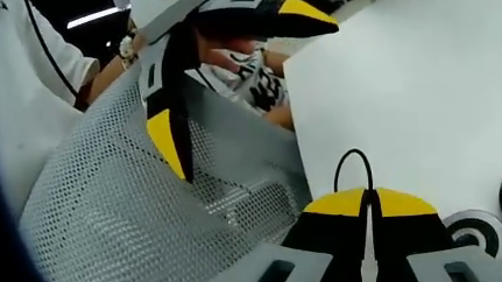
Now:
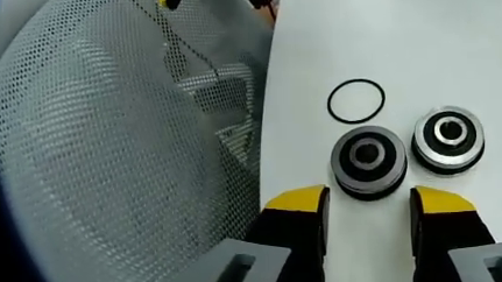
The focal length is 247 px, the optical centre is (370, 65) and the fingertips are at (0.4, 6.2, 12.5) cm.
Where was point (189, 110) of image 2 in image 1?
[235, 241]
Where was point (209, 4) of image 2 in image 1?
[217, 129]
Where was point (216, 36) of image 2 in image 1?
[234, 155]
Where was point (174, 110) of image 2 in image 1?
[222, 251]
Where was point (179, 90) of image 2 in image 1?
[218, 221]
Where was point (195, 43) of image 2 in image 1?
[215, 169]
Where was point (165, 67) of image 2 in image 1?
[194, 198]
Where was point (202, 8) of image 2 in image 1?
[211, 136]
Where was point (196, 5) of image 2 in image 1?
[204, 135]
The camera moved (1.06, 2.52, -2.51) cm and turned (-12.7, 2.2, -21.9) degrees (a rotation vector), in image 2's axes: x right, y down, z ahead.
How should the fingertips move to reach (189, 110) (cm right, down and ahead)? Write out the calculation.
Match in image 1: (235, 241)
Lens distortion: too large to triangulate
Depth ≈ 15.2 cm
Right of the camera ≈ -14.1 cm
Down from the camera ≈ 3.5 cm
From the fingertips = (right, down, depth) - fingertips = (-14.1, 3.5, 15.2) - (0.4, 6.2, 12.5) = (-14.5, -2.7, 2.7) cm
Would the fingertips close on that exact spot? no
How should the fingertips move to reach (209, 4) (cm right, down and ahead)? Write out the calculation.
Match in image 1: (217, 129)
Lens distortion: too large to triangulate
Depth ≈ 20.6 cm
Right of the camera ≈ -16.3 cm
Down from the camera ≈ -6.2 cm
From the fingertips = (right, down, depth) - fingertips = (-16.3, -6.2, 20.6) - (0.4, 6.2, 12.5) = (-16.7, -12.4, 8.1) cm
Would the fingertips close on that exact spot? no
